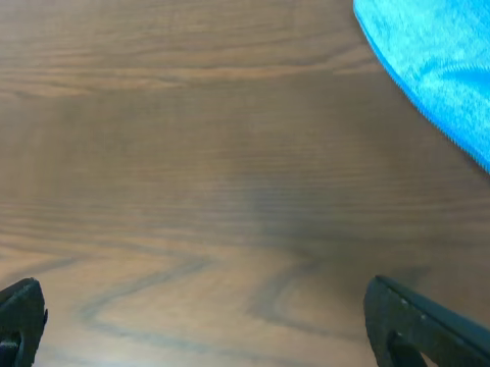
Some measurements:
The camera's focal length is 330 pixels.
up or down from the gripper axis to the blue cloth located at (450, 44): Up
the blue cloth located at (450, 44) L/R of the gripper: Right
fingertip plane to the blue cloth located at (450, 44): 0.248 m
